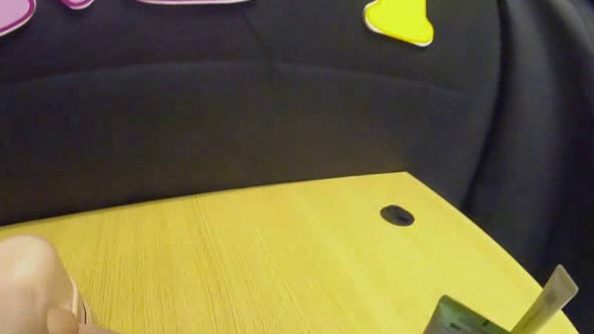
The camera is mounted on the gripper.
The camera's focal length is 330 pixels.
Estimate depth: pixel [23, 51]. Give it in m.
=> Pixel [23, 51] sits about 0.242 metres away.
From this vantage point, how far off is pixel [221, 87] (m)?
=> Somewhere near 0.391 metres.
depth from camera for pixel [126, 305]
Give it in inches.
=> That's 10.9 inches.
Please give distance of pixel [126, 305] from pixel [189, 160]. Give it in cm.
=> About 23.9 centimetres.
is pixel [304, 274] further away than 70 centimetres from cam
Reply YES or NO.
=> NO
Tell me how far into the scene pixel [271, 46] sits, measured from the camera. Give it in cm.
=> Looks like 39.0 centimetres.
